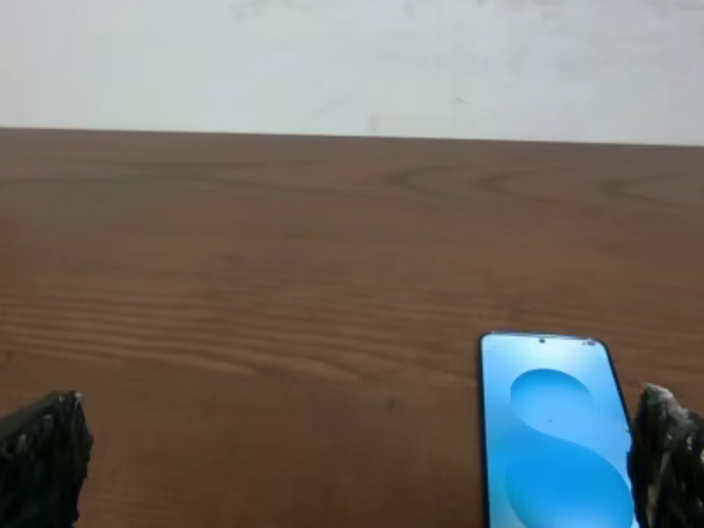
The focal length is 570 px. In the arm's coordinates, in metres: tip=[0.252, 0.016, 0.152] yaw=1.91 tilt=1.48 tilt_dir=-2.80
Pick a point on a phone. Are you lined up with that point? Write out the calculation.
Phone: at (553, 405)
Going straight down, the gripper lands: below the image
Gap right in the image ≈ 0.094 m
Gap up in the image ≈ 0.140 m
Image right, in the arm's axes = (cos(yaw), sin(yaw)) = (cos(1.91), sin(1.91)) = (-0.333, 0.943)
Image up, in the arm's axes = (-sin(yaw), cos(yaw)) = (-0.943, -0.333)
Move = gap right * image right + gap up * image up = 0.094 * (-0.333, 0.943) + 0.140 * (-0.943, -0.333) = (-0.163, 0.042) m
Goal = tip + move = (0.252, 0.016) + (-0.163, 0.042) = (0.089, 0.058) m
Distance to move = sqrt((-0.163)^2 + 0.042^2) = 0.168 m
Lined up (within 0.02 m)? 0.168 >= 0.02, so no
